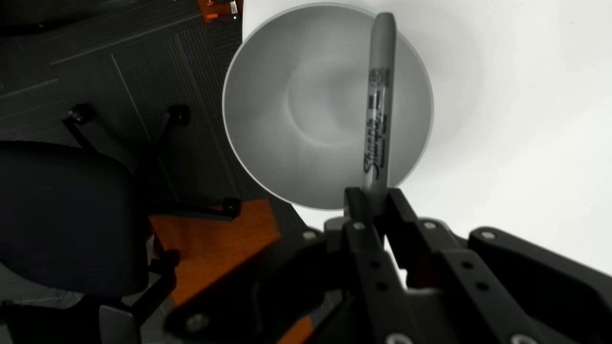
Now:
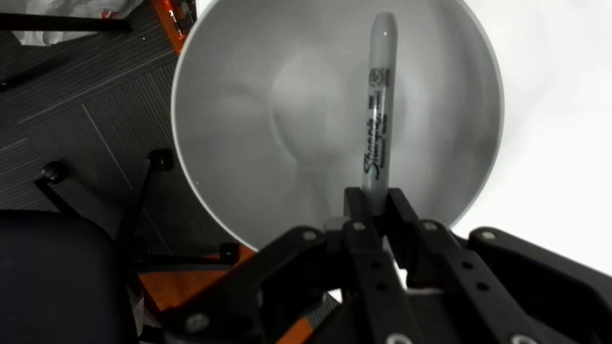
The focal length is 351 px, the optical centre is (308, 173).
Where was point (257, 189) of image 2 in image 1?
[274, 152]
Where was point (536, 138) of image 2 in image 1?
[472, 141]
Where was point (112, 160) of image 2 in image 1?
[133, 109]
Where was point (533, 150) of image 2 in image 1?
[469, 149]
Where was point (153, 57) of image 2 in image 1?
[182, 18]
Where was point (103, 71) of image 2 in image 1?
[134, 25]
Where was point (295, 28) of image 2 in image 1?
[313, 44]
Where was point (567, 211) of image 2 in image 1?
[489, 195]
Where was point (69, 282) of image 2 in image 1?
[96, 212]
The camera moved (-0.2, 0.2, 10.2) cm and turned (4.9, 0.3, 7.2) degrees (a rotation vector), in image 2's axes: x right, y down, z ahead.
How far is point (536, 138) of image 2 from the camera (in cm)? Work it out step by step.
In image 1: (472, 141)
Lens distortion: small
Corrected for the turn = (472, 141) rotated by (-4.9, -0.3, -7.2) degrees = (465, 151)
Disparity in x = 465 - 536 = -71 px
Pixels from centre = 465 - 308 = 157 px
Depth = (focal length × move right - pixels from centre × move ahead) / disparity = (351 × (-0.2) - 157 × 10.2) / (-71) = (-70.2 - 1601.4) / (-71) = -1671.6 / (-71) = 23.5 cm
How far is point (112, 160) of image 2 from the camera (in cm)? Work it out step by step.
In image 1: (133, 109)
Lens distortion: small
Corrected for the turn = (133, 109) rotated by (-4.9, -0.3, -7.2) degrees = (128, 162)
Disparity in x = 128 - 112 = 16 px
Pixels from centre = 128 - 308 = -180 px
Depth = (focal length × move right - pixels from centre × move ahead) / disparity = (351 × (-0.2) - (-180) × 10.2) / 16 = (-70.2 - (-1836)) / 16 = 1765.8 / 16 = 110.4 cm
